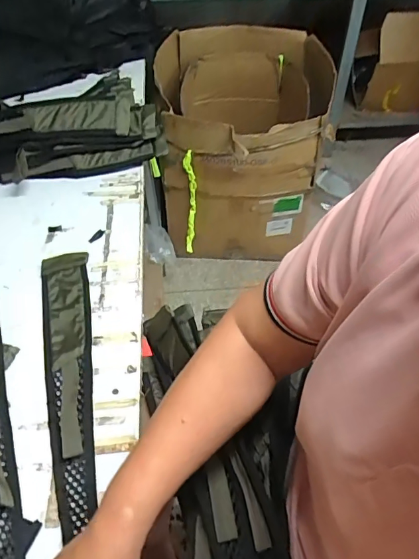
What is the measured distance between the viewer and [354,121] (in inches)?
75.92

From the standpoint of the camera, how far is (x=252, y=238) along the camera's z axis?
1.532 metres

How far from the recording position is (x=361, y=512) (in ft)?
0.935

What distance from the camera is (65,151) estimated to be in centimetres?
76.9

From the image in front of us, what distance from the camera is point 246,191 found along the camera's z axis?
136.4cm

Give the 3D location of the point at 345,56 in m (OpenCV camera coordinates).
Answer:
(0.519, -0.855, 1.697)

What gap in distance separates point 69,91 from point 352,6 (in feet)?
3.745

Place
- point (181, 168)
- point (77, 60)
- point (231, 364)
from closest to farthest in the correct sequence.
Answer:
point (231, 364), point (77, 60), point (181, 168)

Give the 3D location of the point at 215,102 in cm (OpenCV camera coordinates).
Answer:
(2.2, -70.1, 175.8)

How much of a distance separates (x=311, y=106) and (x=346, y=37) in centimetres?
49.3

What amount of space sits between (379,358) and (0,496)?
39.9cm

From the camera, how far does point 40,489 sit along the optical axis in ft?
1.530

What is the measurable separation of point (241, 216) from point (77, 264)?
889 millimetres

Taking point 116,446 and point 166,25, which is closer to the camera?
point 116,446

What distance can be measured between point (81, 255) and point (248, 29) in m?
1.441

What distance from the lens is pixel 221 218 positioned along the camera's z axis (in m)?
1.435

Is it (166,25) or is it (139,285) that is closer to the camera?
(139,285)

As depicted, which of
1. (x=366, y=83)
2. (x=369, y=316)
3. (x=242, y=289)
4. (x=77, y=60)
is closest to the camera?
(x=369, y=316)

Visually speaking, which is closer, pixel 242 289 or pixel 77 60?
pixel 77 60

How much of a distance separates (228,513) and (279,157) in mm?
1010

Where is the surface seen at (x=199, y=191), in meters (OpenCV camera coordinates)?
(-0.029, -0.267, 1.348)

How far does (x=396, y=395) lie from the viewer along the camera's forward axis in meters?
0.264

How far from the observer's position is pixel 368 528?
27.9 centimetres
